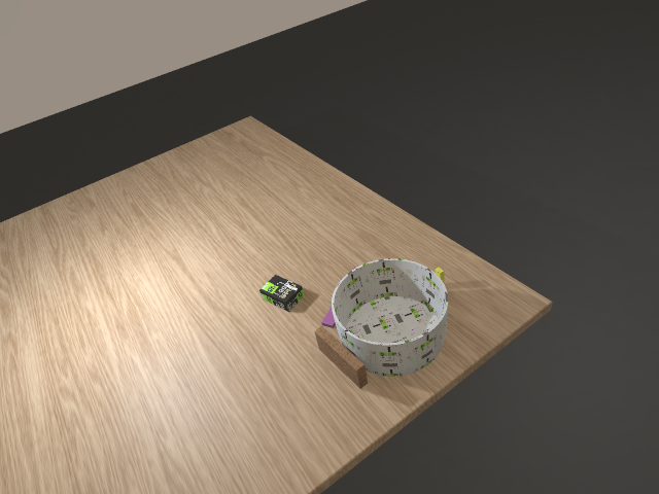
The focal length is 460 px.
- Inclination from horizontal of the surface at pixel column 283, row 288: 0°
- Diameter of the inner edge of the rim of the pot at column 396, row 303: 23 cm
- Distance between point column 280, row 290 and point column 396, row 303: 28 cm
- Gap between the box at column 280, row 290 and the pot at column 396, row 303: 13 cm
